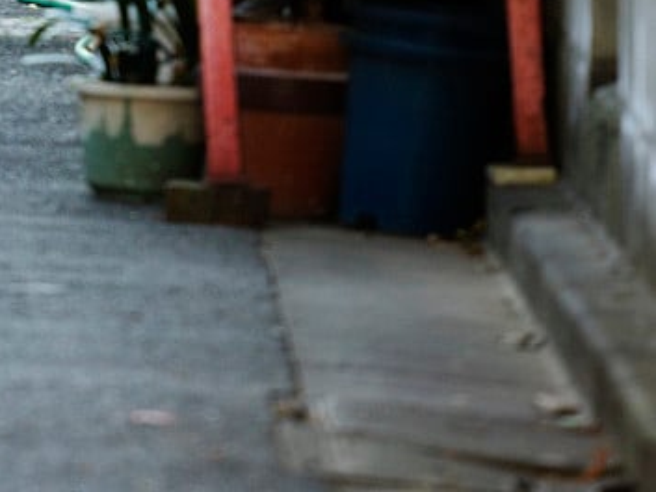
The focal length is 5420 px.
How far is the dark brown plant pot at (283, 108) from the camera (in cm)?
1055.5
